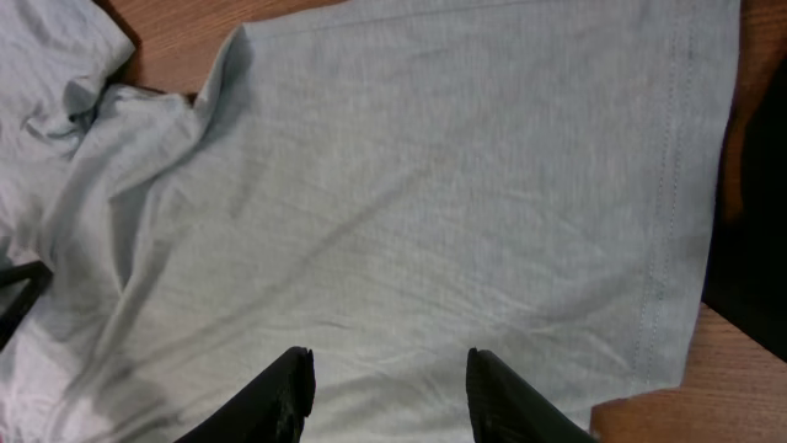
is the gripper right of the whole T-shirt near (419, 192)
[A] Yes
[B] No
B
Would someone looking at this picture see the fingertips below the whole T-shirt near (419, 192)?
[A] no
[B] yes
B
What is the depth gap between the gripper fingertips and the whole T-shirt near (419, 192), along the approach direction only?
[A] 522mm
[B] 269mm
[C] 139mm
C
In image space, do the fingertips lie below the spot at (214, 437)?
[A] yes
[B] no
B
